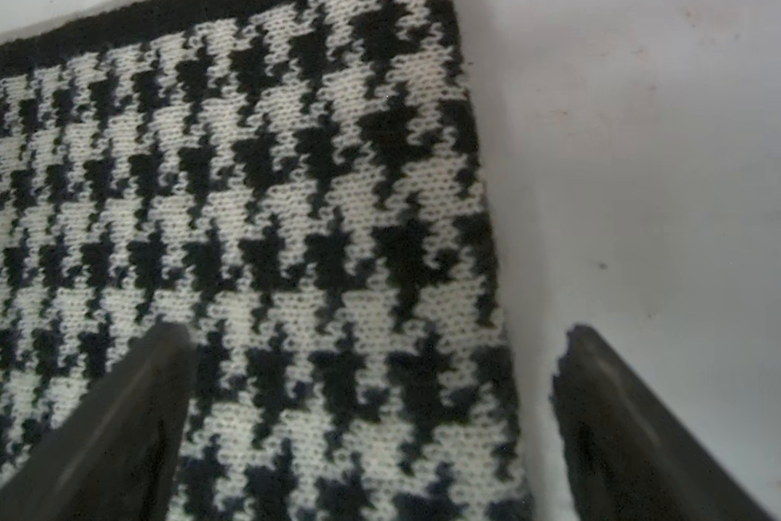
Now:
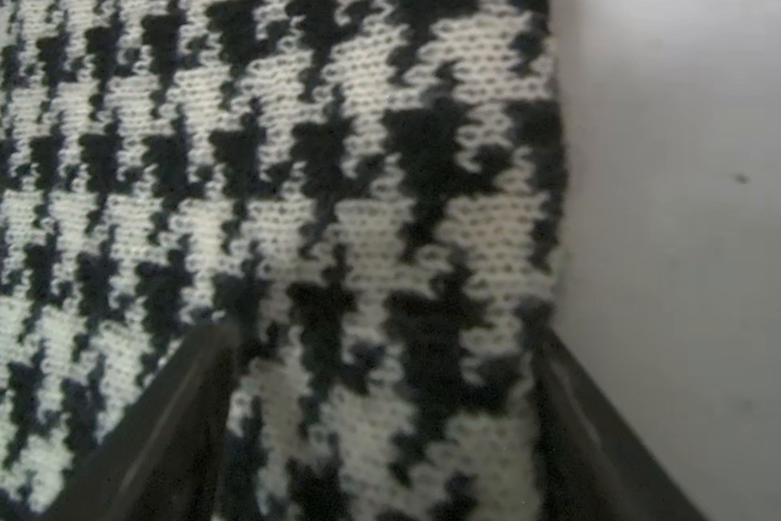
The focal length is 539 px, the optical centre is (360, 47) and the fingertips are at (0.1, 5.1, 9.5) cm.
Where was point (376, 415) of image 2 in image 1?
[386, 434]
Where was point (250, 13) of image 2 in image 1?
[267, 150]
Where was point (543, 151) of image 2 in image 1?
[479, 248]
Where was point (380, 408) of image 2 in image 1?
[389, 429]
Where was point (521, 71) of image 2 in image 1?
[462, 195]
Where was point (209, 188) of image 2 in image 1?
[240, 283]
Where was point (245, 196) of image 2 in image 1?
[270, 289]
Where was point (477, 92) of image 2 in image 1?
[434, 212]
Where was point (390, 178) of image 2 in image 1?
[380, 275]
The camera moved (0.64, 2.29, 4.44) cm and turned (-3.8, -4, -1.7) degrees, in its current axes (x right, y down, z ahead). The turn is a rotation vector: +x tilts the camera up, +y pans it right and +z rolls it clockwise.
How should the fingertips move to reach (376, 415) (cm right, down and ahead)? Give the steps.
Match in image 1: (386, 434)
Lens distortion: small, but non-square pixels can throw off triangulation
Estimated depth ≈ 8.5 cm
Right of the camera ≈ 0.2 cm
Down from the camera ≈ 5.4 cm
From the fingertips = (right, down, depth) - fingertips = (0.2, 5.4, 8.5) - (0.1, 5.1, 9.5) = (0.1, 0.3, -1.0) cm
Is that point where the fingertips would close? yes
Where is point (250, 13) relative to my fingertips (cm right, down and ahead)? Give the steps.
Match in image 1: (267, 150)
Lens distortion: small, but non-square pixels can throw off triangulation
Estimated depth ≈ 11.1 cm
Right of the camera = (x - centre x) * depth / focal length = (250 - 360) * 11.1 / 539 = -2.3 cm
Down from the camera = (y - centre y) * depth / focal length = (13 - 47) * 11.1 / 539 = -0.7 cm
From the fingertips = (right, down, depth) - fingertips = (-2.3, -0.7, 11.1) - (0.1, 5.1, 9.5) = (-2.4, -5.8, 1.6) cm
Is that point where the fingertips would close? no
